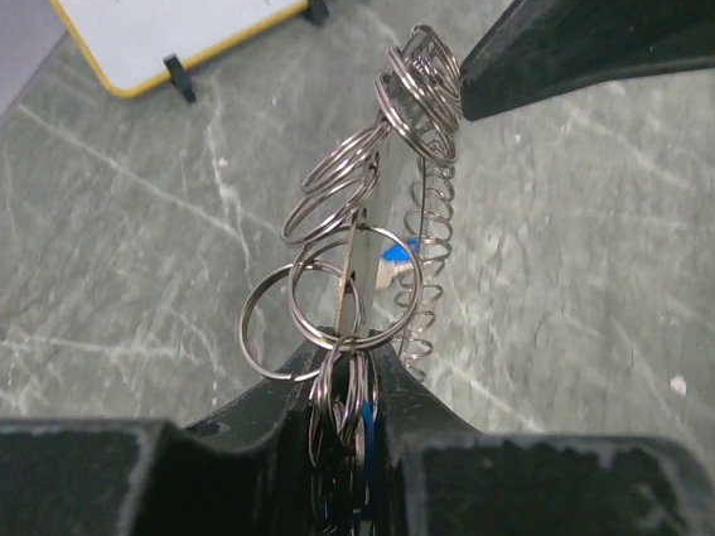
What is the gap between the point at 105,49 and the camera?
0.452 m

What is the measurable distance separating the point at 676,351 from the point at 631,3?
292mm

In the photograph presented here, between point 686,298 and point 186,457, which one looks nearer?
point 186,457

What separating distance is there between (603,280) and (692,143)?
5.58 inches

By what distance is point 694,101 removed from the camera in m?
0.389

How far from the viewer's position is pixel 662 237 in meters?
0.344

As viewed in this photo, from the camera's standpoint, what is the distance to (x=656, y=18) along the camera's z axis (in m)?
0.089

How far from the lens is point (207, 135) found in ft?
1.496

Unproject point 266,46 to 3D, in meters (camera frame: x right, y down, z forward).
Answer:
(-0.090, -0.220, 0.497)

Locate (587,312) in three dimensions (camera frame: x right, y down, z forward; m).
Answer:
(0.156, 0.030, 0.329)

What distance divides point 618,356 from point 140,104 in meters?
0.472

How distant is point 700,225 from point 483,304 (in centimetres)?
16.6

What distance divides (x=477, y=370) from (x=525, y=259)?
0.295ft

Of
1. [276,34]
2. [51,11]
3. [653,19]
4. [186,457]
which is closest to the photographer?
[186,457]

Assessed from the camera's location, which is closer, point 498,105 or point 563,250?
point 498,105

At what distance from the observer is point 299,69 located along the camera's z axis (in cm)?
47.5

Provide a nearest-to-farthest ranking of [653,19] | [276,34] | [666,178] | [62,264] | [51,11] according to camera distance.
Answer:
[653,19] → [666,178] → [62,264] → [276,34] → [51,11]

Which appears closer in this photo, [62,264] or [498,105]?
[498,105]

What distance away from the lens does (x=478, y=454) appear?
33 millimetres

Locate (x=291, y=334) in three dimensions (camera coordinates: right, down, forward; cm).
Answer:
(-4.7, 4.8, 35.7)

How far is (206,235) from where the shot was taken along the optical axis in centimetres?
40.8

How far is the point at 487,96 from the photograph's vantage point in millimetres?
96

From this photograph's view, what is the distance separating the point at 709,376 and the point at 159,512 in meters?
0.355
